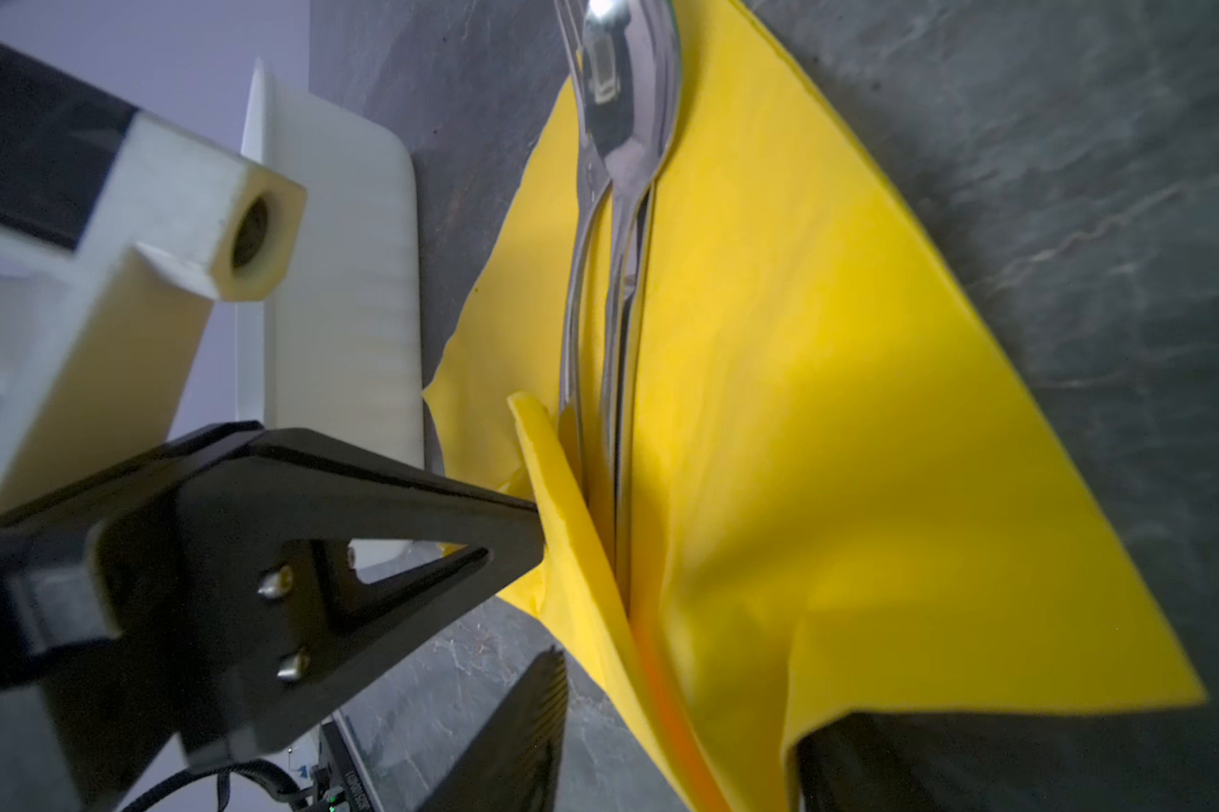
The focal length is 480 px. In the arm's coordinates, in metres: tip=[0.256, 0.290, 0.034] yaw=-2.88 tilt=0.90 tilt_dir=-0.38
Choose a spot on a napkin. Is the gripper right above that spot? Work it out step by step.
Napkin: at (879, 555)
Going straight down, the gripper lands at: (720, 651)
Error right in the picture ~ 0.034 m
Error up in the picture ~ 0.025 m
Picture right, in the arm's axes = (cos(yaw), sin(yaw)) = (cos(-2.88), sin(-2.88)) = (-0.966, -0.259)
Picture up, in the arm's axes = (-sin(yaw), cos(yaw)) = (0.259, -0.966)
Move = error right * picture right + error up * picture up = 0.034 * (-0.966, -0.259) + 0.025 * (0.259, -0.966) = (-0.026, -0.033) m
Goal = tip + move = (0.256, 0.290) + (-0.026, -0.033) = (0.230, 0.257) m
Length of the move = sqrt((-0.026)**2 + (-0.033)**2) = 0.042 m
Lined up (within 0.02 m)? 0.042 >= 0.02, so no
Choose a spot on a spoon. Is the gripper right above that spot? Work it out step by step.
Spoon: at (631, 42)
Going straight down, the gripper lands at: (720, 651)
Error right in the picture ~ -0.016 m
Error up in the picture ~ 0.130 m
Picture right, in the arm's axes = (cos(yaw), sin(yaw)) = (cos(-2.88), sin(-2.88)) = (-0.966, -0.259)
Picture up, in the arm's axes = (-sin(yaw), cos(yaw)) = (0.259, -0.966)
Move = error right * picture right + error up * picture up = -0.016 * (-0.966, -0.259) + 0.130 * (0.259, -0.966) = (0.049, -0.121) m
Goal = tip + move = (0.256, 0.290) + (0.049, -0.121) = (0.305, 0.169) m
Length of the move = sqrt(0.049**2 + (-0.121)**2) = 0.131 m
Lined up (within 0.02 m)? 0.131 >= 0.02, so no
